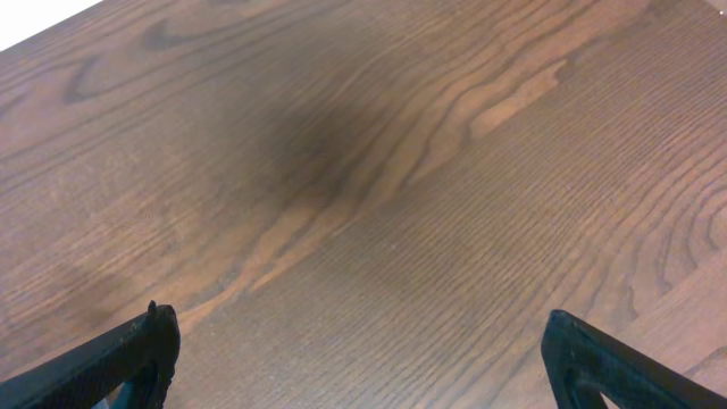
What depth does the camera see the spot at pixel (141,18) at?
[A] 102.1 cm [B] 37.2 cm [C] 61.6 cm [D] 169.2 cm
B
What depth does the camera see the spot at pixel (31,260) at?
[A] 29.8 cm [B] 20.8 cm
A
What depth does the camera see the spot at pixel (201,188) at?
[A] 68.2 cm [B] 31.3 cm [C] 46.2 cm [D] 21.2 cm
B
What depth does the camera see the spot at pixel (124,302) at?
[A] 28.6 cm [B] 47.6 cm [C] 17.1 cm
A
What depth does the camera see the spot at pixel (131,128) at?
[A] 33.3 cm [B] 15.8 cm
A
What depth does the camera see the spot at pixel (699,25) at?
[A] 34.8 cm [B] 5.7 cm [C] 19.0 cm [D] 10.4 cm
A
